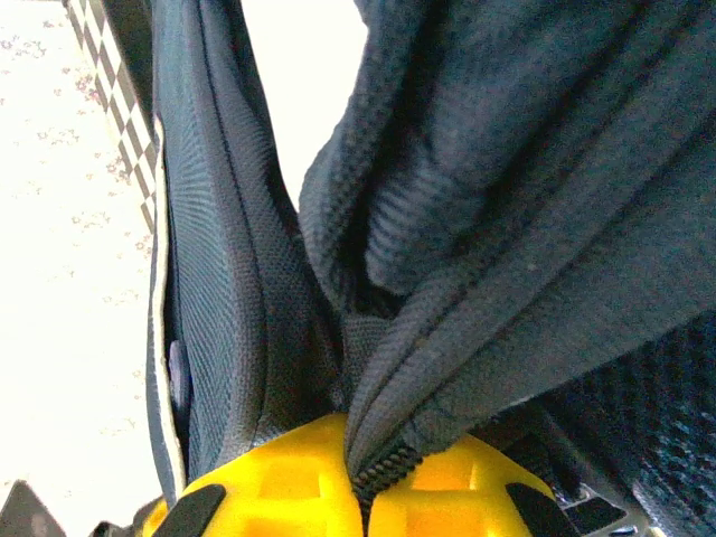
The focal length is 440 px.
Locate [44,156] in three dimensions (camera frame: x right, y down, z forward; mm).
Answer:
(-417, -149, 571)

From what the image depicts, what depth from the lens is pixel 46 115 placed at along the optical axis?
1.879 ft

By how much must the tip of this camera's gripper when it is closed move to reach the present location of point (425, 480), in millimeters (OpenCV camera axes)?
(9, -3, -27)

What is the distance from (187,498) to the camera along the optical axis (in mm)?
60

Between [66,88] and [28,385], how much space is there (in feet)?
1.301

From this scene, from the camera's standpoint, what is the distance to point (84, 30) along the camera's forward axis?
19.31 inches

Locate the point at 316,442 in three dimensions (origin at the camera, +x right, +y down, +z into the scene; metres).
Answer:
(-0.008, 0.030, 0.076)

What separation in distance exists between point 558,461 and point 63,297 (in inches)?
25.85

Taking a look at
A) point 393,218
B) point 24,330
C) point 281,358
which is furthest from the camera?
point 24,330

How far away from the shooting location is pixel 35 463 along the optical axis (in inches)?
21.98

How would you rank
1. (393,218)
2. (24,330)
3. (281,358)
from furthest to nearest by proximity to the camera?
(24,330)
(281,358)
(393,218)

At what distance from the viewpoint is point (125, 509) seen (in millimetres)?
616

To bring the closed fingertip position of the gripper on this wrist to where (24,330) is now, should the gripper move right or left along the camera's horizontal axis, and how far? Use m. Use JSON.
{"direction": "left", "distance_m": 0.432}

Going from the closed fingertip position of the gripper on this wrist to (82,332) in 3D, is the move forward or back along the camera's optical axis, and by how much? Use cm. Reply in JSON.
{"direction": "forward", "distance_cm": 49.9}

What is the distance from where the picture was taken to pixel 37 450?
1.835ft

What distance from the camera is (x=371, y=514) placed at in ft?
0.187

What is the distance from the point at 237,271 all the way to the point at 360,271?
40mm

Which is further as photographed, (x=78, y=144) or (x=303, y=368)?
(x=78, y=144)

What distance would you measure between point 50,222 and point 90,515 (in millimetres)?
401

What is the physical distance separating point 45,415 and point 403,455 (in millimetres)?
674

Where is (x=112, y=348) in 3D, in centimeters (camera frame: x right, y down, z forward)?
(-34.9, 11.2, 61.2)

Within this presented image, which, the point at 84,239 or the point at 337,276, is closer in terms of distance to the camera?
the point at 337,276

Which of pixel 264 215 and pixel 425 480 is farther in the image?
pixel 264 215

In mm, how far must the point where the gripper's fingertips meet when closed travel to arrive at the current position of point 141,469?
674

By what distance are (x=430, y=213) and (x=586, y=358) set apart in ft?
0.089

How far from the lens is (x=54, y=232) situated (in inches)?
22.70

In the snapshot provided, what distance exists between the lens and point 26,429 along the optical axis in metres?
0.554
